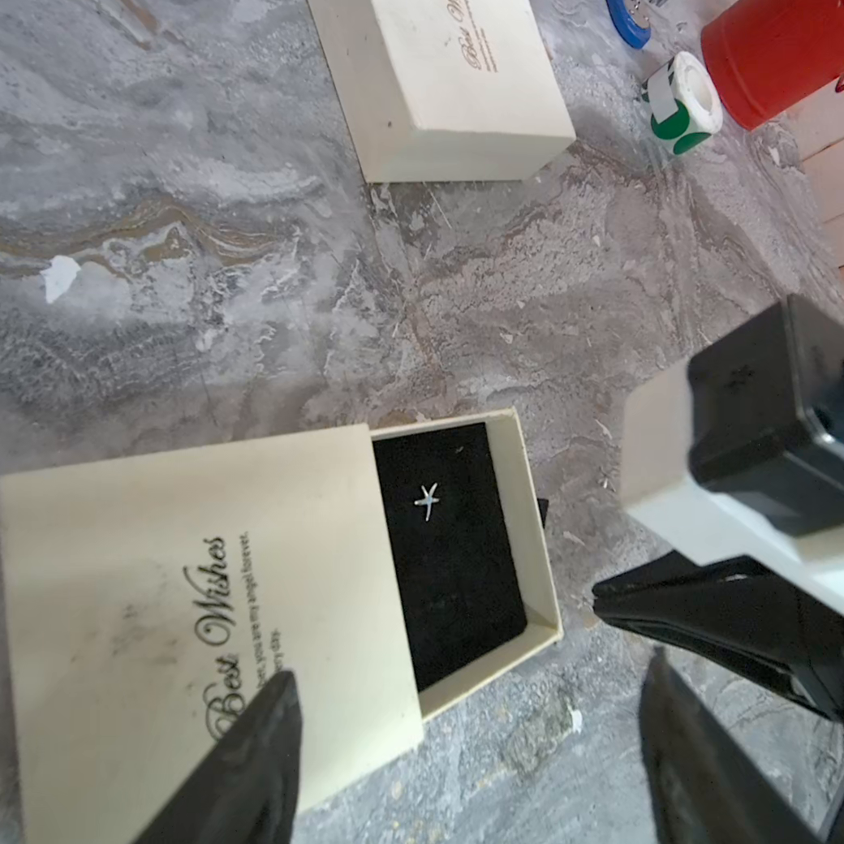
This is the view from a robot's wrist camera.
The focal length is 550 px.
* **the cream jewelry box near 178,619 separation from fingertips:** 0.063 meters
